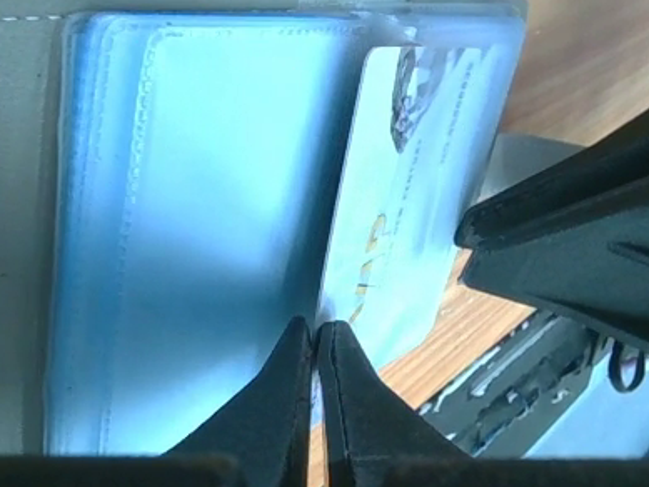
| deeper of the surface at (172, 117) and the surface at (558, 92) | The surface at (558, 92). |
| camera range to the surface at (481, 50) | 17.7 cm. |
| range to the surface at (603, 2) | 23.6 cm. |
